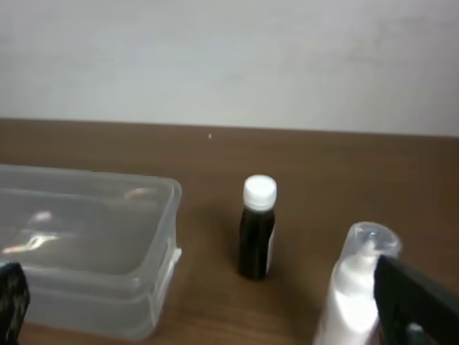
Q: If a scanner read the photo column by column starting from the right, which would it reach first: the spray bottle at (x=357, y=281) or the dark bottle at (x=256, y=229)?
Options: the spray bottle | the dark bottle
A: the spray bottle
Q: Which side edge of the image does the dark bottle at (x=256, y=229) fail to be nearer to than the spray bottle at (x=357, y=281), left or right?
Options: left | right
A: right
